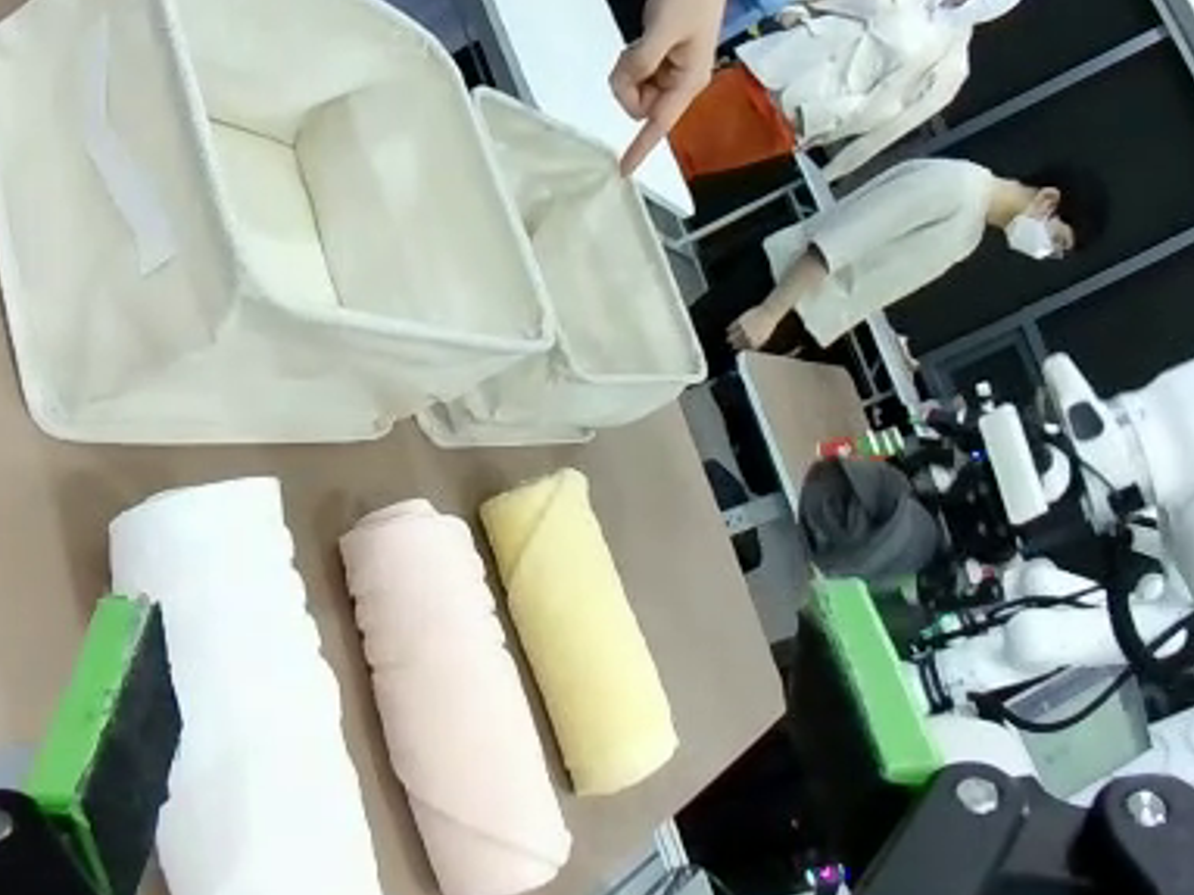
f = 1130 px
[request] To grasp the cream towel roll at (453,706), what opening width is needed? No need to be exact.
[reply] I'd estimate 7 centimetres.
[request] What's the camera depth reading for the cream towel roll at (453,706)? No need to be exact.
[reply] 55 centimetres.
